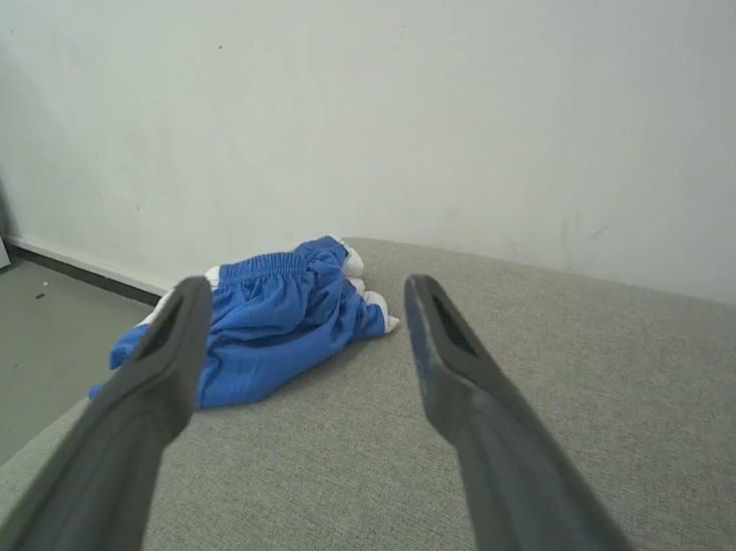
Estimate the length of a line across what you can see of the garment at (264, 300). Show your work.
Real span ≈ 9.0 cm
Endpoints: (243, 261), (302, 371)
Span in the image = √((302 − 243)² + (371 − 261)²) = 125 px
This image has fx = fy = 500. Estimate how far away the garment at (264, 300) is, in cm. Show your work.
Distance = focal length × real span ÷ span in the image = 500 × 9.0 ÷ 125 = 36.0 cm
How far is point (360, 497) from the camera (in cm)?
26.5
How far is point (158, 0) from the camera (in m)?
0.780
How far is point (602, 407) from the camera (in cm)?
29.2
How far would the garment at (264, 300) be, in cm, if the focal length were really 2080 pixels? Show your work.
Distance = focal length × real span ÷ span in the image = 2080 × 9.0 ÷ 125 = 149.8 cm
